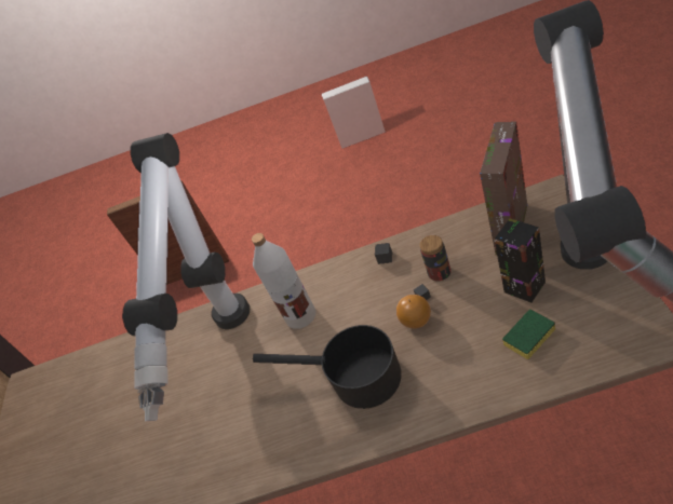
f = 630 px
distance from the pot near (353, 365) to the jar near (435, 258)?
Looks like 0.33 m.
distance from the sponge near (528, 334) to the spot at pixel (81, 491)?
Looks like 1.13 m.
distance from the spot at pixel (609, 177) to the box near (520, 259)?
Looks like 0.49 m.
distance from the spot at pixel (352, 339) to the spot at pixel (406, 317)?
Looks like 0.14 m.
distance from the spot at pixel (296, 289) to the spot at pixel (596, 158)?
Looks like 0.84 m.
